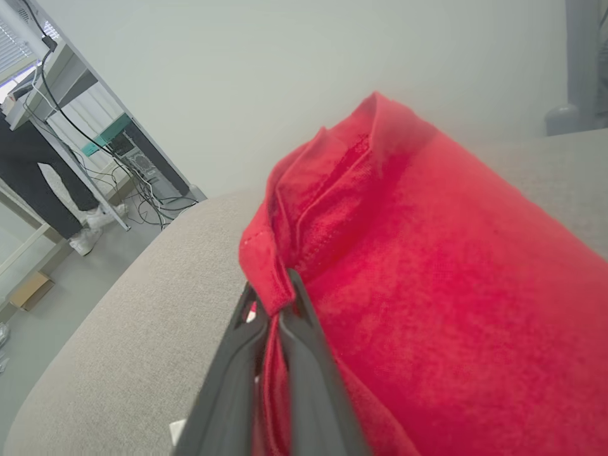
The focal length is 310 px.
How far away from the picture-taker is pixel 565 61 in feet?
1.41

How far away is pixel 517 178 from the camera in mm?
249

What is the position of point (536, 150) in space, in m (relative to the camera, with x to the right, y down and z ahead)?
(0.180, -0.060, 0.263)

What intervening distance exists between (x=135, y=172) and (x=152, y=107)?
28.14 inches

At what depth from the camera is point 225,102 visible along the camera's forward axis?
0.70m

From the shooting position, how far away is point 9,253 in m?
1.59

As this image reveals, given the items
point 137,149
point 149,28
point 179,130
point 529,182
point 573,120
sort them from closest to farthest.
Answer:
point 529,182, point 573,120, point 149,28, point 179,130, point 137,149

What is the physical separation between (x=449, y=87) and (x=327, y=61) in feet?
0.65

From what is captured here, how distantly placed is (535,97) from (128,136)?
1.37 m

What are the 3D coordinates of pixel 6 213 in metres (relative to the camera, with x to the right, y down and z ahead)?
(-1.703, -0.095, 1.599)

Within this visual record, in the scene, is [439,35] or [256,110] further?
[256,110]

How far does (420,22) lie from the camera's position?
47.1 cm

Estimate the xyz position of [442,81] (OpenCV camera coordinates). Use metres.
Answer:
(0.207, -0.220, 0.511)

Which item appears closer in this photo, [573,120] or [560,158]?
[560,158]

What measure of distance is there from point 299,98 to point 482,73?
0.995 ft

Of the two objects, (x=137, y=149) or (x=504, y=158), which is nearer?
(x=504, y=158)

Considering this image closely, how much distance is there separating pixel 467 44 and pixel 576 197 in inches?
13.74

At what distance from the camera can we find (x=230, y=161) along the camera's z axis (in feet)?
2.70

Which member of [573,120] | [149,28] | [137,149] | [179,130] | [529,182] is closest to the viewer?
[529,182]

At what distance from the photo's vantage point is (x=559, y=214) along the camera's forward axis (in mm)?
205

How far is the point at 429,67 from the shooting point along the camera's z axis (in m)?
0.50

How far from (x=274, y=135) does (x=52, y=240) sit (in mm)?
1789

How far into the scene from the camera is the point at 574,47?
41.7cm
